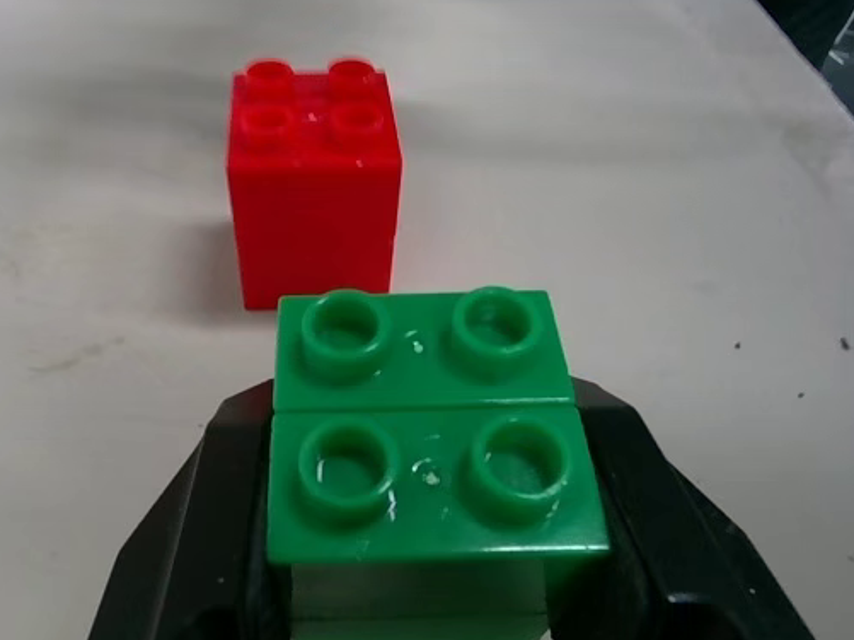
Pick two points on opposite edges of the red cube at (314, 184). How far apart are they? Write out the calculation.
Real size ~ 3.0 cm
Opposite edges: (229, 184), (399, 184)
Size in the image = 399 - 229 = 170 px
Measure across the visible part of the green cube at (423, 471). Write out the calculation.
Real size ~ 3.3 cm
Opposite edges: (270, 473), (593, 469)
Size in the image = sqrt((593 - 270)**2 + (473 - 469)**2) = 323 px
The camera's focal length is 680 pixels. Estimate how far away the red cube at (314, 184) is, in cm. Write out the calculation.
Depth = focal length * real size / size in the image = 680 * 3.0 / 170 = 12.0 cm
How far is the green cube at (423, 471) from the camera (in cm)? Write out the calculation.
Depth = focal length * real size / size in the image = 680 * 3.3 / 323 = 6.9 cm
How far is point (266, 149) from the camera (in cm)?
11.8
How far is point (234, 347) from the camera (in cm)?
13.6
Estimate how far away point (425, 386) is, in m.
0.073
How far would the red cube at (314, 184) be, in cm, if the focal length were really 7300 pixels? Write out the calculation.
Depth = focal length * real size / size in the image = 7300 * 3.0 / 170 = 128.8 cm
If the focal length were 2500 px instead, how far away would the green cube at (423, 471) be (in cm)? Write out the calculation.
Depth = focal length * real size / size in the image = 2500 * 3.3 / 323 = 25.5 cm
